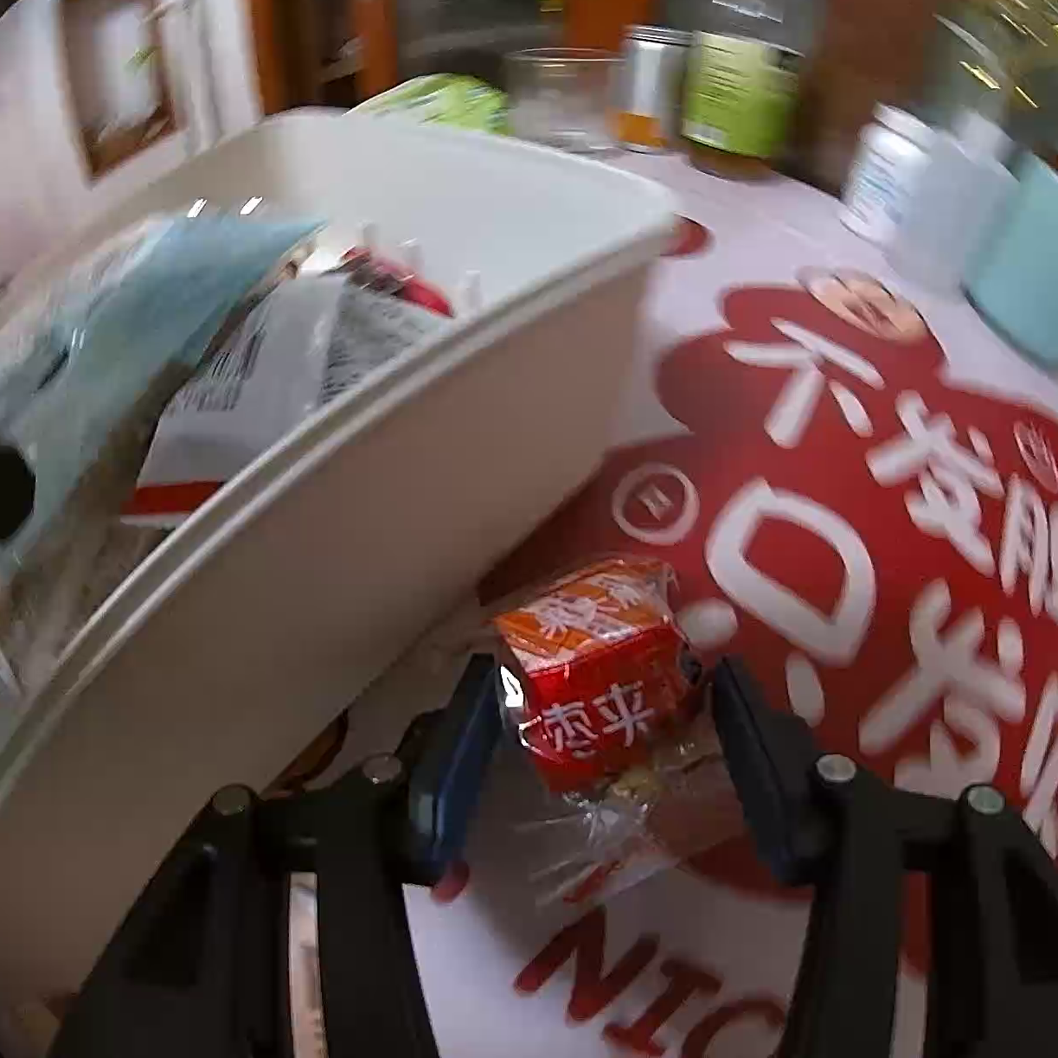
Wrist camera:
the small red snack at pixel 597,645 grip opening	35 mm
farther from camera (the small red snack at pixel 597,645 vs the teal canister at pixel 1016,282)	the teal canister
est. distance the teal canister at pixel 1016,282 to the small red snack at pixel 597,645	341 mm
